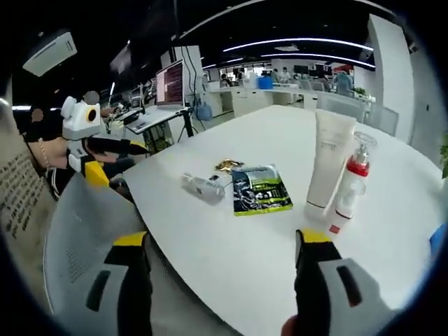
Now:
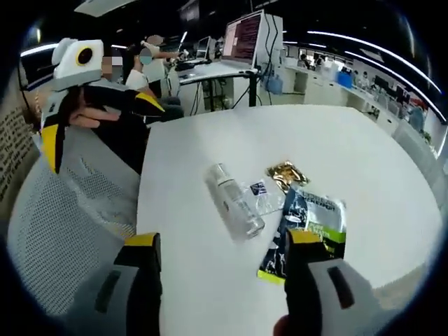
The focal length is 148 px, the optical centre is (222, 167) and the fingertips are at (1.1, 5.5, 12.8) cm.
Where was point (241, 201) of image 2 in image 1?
[206, 182]
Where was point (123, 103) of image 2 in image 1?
[121, 149]
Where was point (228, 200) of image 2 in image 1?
[199, 185]
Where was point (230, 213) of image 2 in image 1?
[203, 193]
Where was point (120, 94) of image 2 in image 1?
[118, 143]
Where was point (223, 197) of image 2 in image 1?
[195, 185]
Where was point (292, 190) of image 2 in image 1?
[234, 170]
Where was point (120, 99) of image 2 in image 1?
[118, 145]
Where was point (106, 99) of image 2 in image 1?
[108, 146]
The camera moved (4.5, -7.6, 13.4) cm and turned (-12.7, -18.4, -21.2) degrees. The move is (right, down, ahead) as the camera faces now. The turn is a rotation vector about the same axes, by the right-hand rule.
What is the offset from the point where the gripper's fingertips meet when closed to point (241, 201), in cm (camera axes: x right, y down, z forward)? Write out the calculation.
Same point in image 1: (206, 182)
Lens distortion: small
Corrected for the turn = (206, 182) rotated by (12.7, 18.4, 21.2) degrees = (255, 151)
Parallax in y = 151 − 201 = -50 px
Pixels from centre = 151 − 167 = -16 px
Depth = (focal length × move down − pixels from centre × move ahead) ÷ parallax = (148 × (-7.6) − (-16) × 13.4) ÷ (-50) = (-1124.8 − (-214.4)) ÷ (-50) = -910.4 ÷ (-50) = 18.2 cm
Right of the camera ≈ 2.4 cm
Down from the camera ≈ 4.3 cm
Offset = (right, down, depth) − fingertips = (2.4, 4.3, 18.2) − (1.1, 5.5, 12.8) = (1.3, -1.2, 5.4) cm
Between the fingers? no
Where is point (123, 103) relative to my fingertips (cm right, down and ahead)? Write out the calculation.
Same point in image 1: (121, 149)
Lens distortion: significant, but it mostly cancels in the depth
Corrected for the turn = (121, 149) rotated by (12.7, 18.4, 21.2) degrees = (192, 94)
Parallax in x = 192 − 123 = 69 px
Pixels from centre = 192 − 222 = -30 px
Depth = (focal length × move right − pixels from centre × move ahead) ÷ parallax = (148 × 4.5 − (-30) × 13.4) ÷ 69 = (666 − (-402)) ÷ 69 = 1068 ÷ 69 = 15.5 cm
Right of the camera ≈ -13.6 cm
Down from the camera ≈ -8.7 cm
Offset = (right, down, depth) − fingertips = (-13.6, -8.7, 15.5) − (1.1, 5.5, 12.8) = (-14.7, -14.2, 2.7) cm
Between the fingers? no
